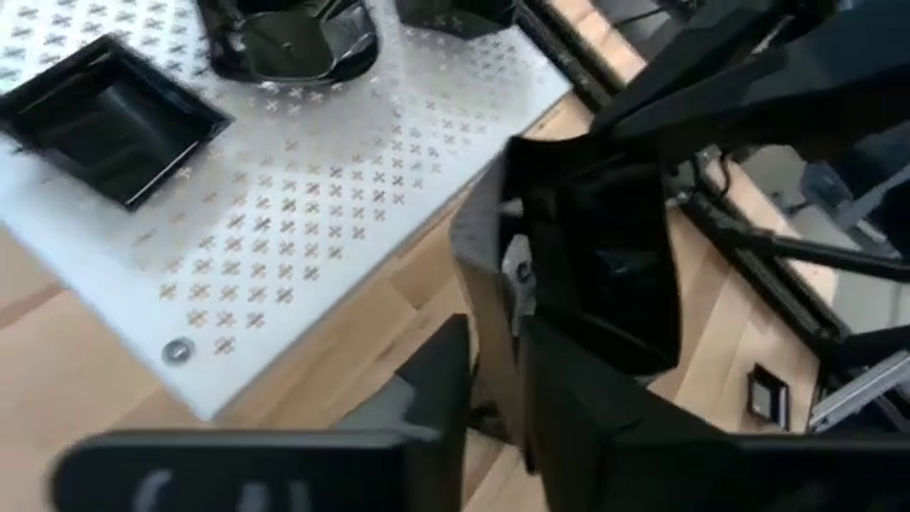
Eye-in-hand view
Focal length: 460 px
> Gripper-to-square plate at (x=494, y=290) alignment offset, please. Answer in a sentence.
The sideways and vertical offset from the gripper's axis to the square plate at (x=494, y=290) is 2 mm to the left and 13 mm up.
